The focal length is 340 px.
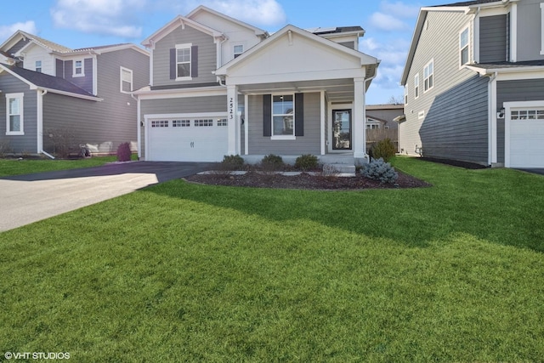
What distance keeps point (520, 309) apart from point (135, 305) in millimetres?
3504

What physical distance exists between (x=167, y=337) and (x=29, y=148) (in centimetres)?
1894

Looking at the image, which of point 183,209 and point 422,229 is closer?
point 422,229

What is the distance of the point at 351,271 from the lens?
150 inches

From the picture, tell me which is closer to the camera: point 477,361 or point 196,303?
point 477,361

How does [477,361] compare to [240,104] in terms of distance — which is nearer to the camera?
[477,361]

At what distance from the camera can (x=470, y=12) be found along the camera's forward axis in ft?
43.8

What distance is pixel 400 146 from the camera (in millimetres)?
28594

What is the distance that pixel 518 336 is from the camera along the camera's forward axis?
2688 millimetres

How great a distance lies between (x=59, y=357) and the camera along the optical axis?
2527mm

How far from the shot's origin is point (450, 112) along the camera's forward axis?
1608 centimetres

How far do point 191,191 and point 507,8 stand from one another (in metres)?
13.6

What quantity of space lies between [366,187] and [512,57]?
9.26m

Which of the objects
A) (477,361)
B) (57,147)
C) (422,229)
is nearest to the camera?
(477,361)

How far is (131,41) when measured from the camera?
23016 millimetres

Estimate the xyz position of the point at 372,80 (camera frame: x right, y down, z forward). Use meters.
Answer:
(3.73, -3.75, 12.59)

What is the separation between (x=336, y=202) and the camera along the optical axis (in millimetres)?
6488

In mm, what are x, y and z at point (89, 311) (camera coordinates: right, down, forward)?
(-1640, 1170, 3057)

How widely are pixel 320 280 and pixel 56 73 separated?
2342cm

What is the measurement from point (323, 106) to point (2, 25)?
83.2ft

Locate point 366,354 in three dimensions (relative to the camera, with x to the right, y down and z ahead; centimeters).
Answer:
(70, 129, 253)

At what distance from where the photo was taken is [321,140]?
13836 millimetres

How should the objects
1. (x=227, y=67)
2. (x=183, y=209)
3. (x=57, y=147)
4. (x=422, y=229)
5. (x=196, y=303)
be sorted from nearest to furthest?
(x=196, y=303) < (x=422, y=229) < (x=183, y=209) < (x=227, y=67) < (x=57, y=147)
